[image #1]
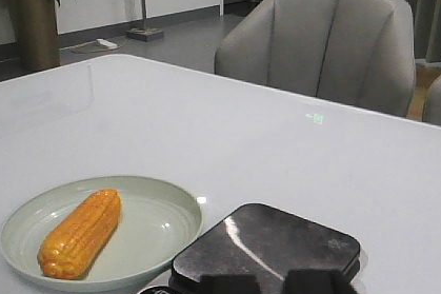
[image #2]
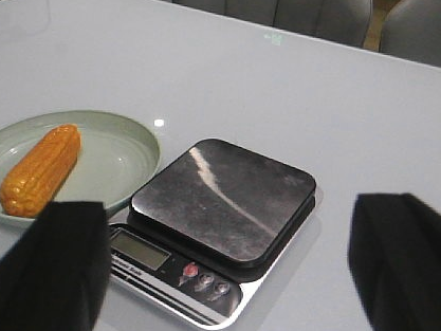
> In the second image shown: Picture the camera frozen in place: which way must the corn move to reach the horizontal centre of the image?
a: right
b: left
a
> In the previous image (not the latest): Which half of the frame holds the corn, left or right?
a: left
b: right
a
